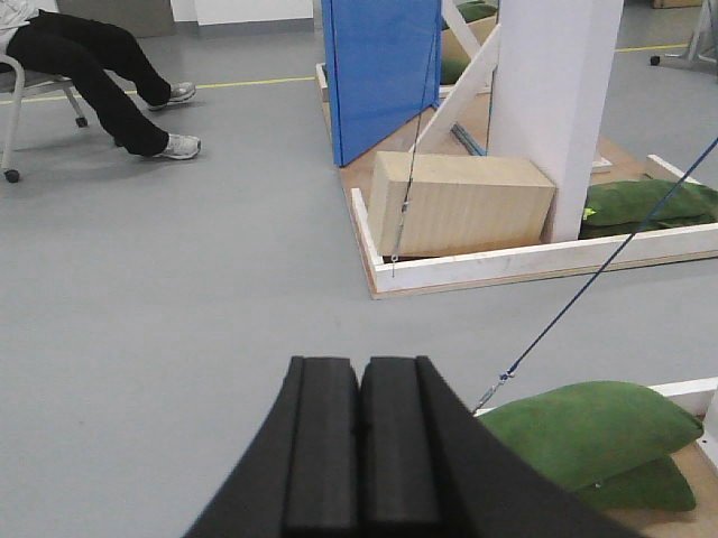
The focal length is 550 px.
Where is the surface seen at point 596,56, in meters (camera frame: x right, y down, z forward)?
(0.583, -0.480, 1.372)

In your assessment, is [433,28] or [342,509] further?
[433,28]

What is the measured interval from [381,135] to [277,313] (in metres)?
1.233

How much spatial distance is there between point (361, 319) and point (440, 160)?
0.525 metres

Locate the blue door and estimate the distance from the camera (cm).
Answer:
(380, 79), 236.8 cm

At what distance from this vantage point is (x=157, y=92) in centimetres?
303.3

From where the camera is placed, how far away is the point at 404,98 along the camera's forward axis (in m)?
2.617

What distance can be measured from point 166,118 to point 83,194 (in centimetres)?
89.8

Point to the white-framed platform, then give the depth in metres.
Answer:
(539, 270), 1.614 metres

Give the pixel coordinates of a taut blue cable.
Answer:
(586, 286)

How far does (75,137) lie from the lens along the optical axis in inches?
110.75

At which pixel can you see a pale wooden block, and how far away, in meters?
(460,202), 1.540 meters

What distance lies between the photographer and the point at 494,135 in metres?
2.022

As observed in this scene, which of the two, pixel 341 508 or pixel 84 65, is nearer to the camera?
pixel 341 508

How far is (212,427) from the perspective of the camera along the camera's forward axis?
1221 millimetres

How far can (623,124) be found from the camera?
2.729 meters

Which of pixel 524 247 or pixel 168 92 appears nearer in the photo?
pixel 524 247

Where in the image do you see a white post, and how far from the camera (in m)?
(555,112), 1.532 m

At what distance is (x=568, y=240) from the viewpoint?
1648 mm

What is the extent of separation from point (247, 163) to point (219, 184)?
0.214m

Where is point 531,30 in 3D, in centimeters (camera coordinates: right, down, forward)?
(50.5, -64.7, 163.3)

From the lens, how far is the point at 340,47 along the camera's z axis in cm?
205.0
